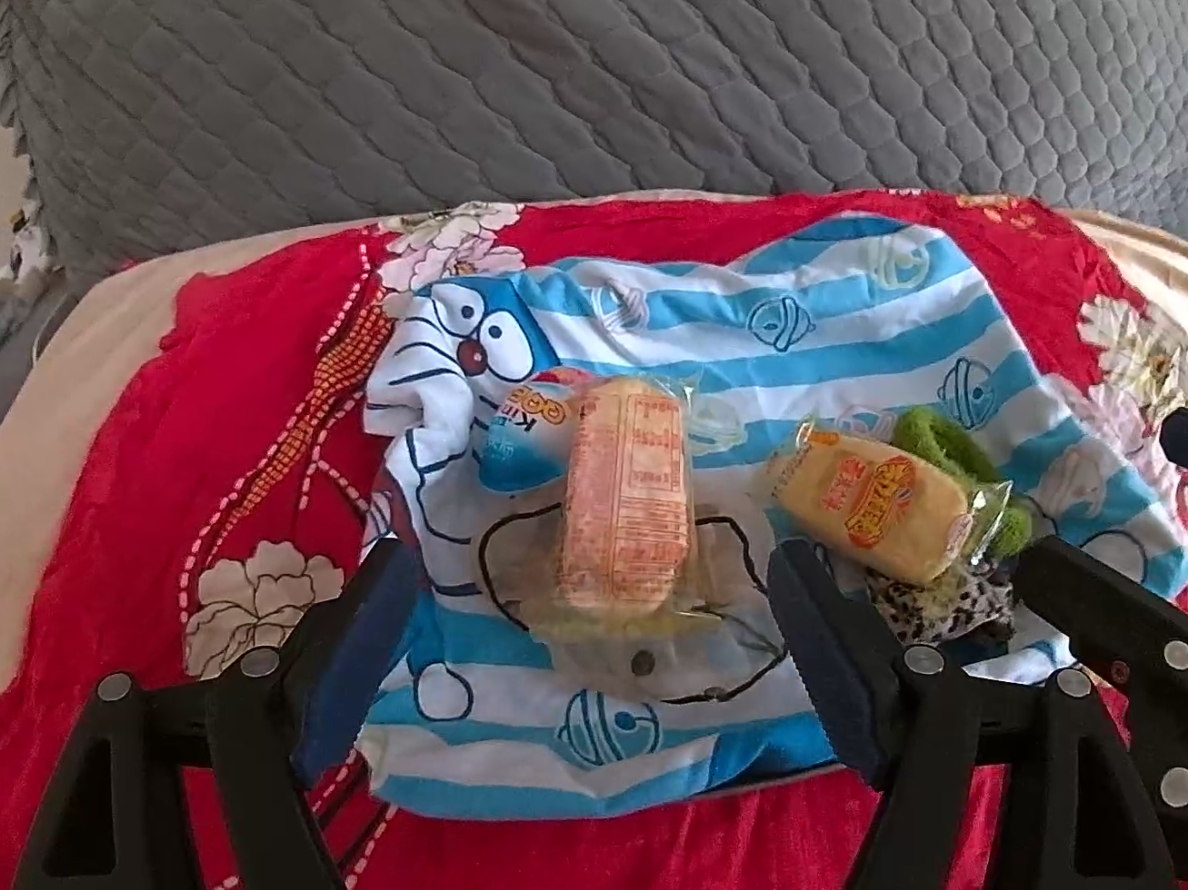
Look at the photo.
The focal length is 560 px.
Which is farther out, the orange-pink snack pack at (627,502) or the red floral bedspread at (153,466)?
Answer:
Looks like the red floral bedspread.
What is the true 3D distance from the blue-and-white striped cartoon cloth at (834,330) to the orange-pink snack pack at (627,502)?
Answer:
roughly 170 millimetres
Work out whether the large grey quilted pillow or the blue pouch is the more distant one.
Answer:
The large grey quilted pillow, I'd say.
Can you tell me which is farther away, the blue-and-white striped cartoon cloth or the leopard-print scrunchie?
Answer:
The blue-and-white striped cartoon cloth is more distant.
